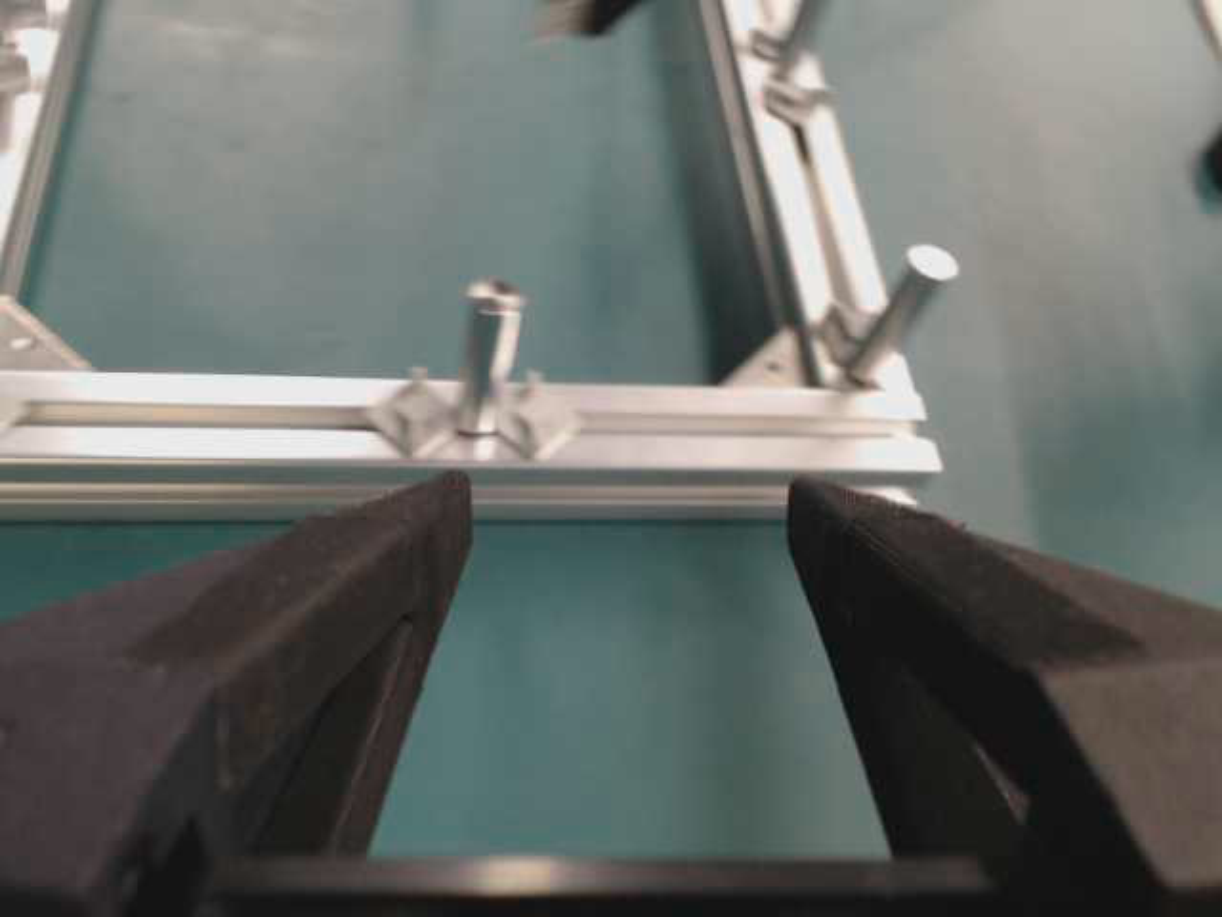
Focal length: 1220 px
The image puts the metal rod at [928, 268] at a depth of 0.347m.
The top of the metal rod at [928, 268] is 0.084m above the tabletop.
